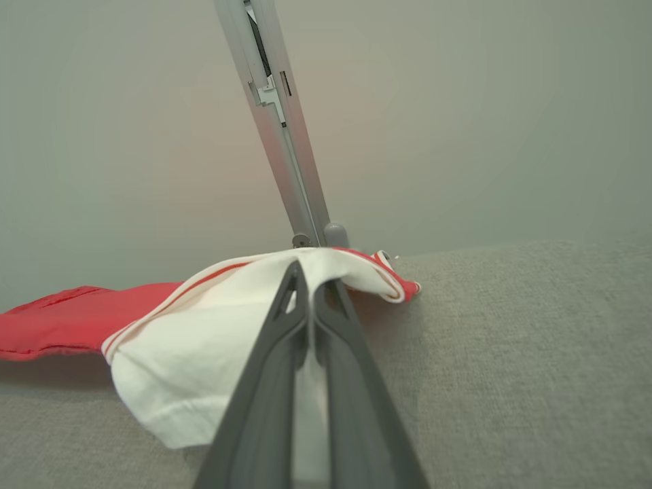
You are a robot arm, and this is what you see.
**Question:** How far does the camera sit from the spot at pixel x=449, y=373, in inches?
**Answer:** 6.4 in

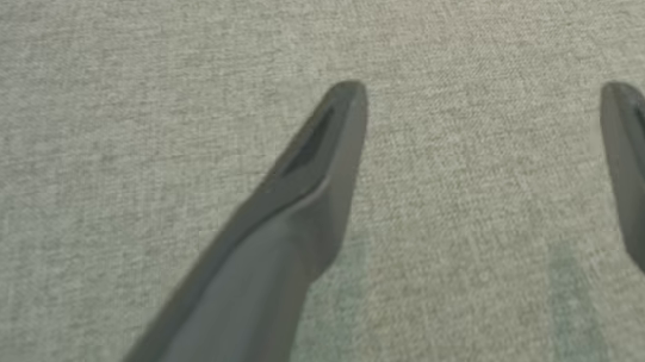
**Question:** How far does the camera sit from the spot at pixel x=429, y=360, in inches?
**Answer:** 4.5 in

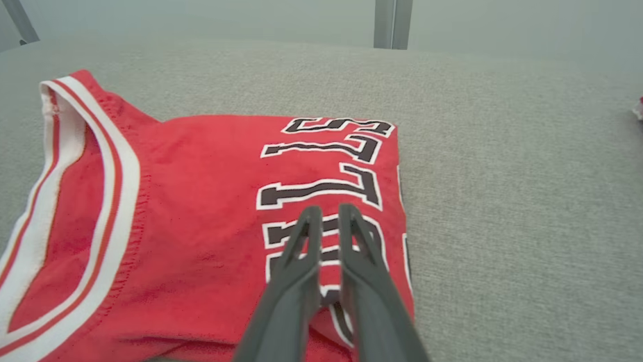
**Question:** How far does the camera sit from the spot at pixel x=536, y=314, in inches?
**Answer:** 6.0 in

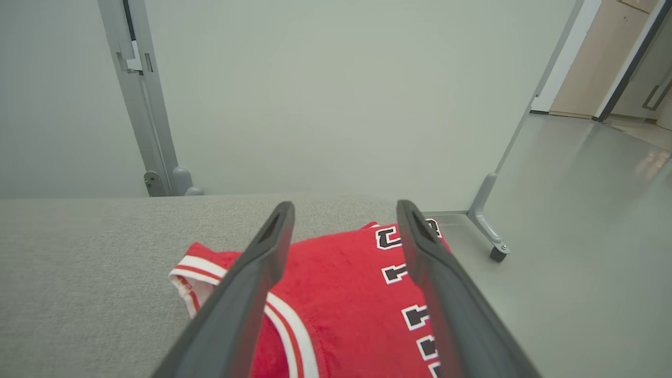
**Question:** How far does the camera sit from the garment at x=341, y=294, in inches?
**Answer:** 6.9 in

